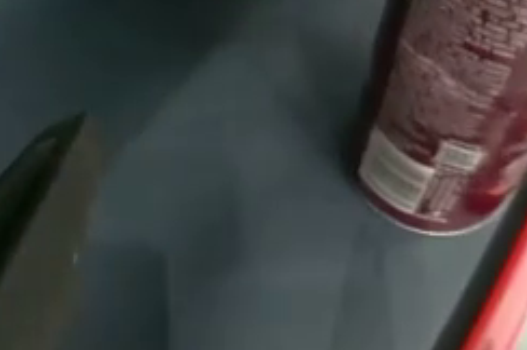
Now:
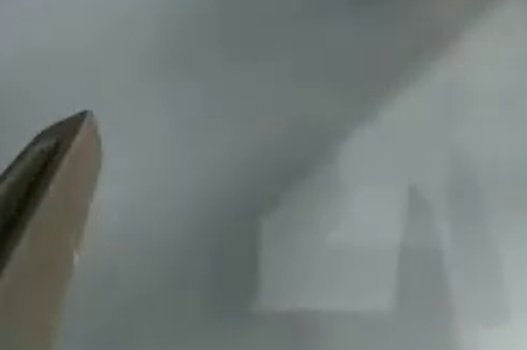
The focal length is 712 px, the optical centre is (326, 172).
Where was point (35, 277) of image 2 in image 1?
on the gripper
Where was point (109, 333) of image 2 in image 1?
out of view
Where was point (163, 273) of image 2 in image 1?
out of view
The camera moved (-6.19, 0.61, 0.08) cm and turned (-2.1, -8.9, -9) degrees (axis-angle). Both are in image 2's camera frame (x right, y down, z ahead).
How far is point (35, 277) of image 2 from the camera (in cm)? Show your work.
Match in image 1: it moves with the camera, so can't triangulate
Depth ≈ 9.7 cm
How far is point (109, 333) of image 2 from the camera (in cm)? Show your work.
Match in image 1: out of view, so can't triangulate
Depth ≈ 23.7 cm
